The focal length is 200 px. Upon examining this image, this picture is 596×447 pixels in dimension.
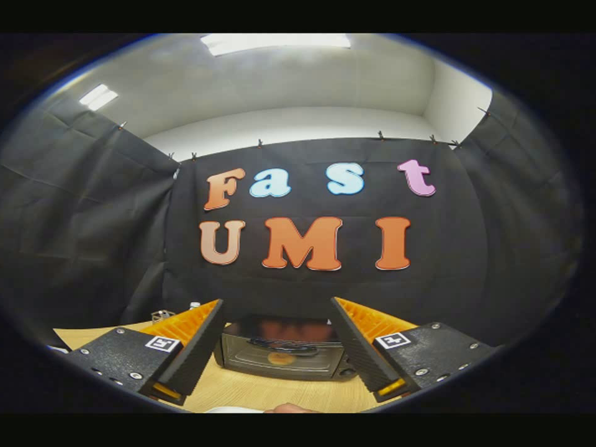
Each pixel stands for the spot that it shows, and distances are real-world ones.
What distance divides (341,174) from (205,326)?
1.076 metres

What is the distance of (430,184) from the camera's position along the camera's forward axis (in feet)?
3.113

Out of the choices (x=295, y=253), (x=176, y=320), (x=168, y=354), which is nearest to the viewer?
(x=168, y=354)

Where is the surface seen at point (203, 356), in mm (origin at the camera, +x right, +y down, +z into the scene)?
(-50, 83, 79)

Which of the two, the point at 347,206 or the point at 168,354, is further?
the point at 347,206

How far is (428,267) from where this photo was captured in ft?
2.752

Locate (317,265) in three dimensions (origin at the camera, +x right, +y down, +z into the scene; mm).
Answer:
(96, 229, 951)

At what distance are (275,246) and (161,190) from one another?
95.4 centimetres

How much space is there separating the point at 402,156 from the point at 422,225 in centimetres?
47.4

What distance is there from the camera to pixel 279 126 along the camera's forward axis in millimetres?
1953

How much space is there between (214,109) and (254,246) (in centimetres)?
216.4

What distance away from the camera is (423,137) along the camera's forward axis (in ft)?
6.061

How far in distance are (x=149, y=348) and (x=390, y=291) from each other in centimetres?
99.1

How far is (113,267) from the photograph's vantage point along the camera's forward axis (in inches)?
29.66

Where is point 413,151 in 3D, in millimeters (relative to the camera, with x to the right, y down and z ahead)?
(709, -505, 1018)

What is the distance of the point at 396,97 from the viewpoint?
6.028ft

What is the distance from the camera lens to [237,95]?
1.828 meters

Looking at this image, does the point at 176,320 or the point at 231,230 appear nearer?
the point at 176,320

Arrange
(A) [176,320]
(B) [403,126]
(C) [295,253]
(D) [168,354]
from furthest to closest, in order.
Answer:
(B) [403,126] → (C) [295,253] → (A) [176,320] → (D) [168,354]

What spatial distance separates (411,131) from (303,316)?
243.9 centimetres

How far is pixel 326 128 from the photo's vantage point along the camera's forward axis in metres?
1.911

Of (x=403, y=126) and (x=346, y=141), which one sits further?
(x=403, y=126)

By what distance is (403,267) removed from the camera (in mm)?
866
